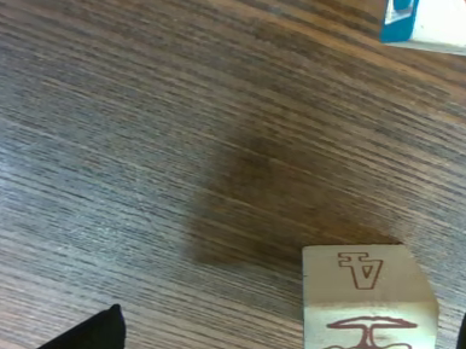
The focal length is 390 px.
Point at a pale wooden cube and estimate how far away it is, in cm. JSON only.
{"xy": [371, 310], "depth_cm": 8.7}
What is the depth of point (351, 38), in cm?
9.6
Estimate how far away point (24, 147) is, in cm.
10.7
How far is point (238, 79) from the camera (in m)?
0.100
